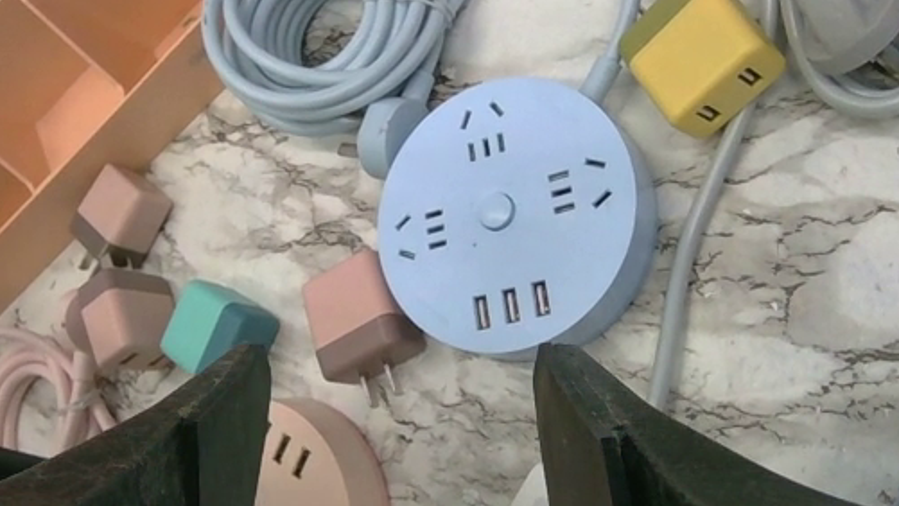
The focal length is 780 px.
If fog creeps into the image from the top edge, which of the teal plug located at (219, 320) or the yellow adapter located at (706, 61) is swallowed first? the yellow adapter
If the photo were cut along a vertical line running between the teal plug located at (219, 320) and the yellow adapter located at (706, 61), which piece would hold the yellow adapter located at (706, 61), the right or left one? right
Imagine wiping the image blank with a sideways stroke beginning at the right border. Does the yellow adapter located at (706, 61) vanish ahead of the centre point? yes
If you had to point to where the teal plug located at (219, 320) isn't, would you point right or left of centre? right
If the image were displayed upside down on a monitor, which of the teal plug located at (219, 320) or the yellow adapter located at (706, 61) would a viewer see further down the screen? the yellow adapter
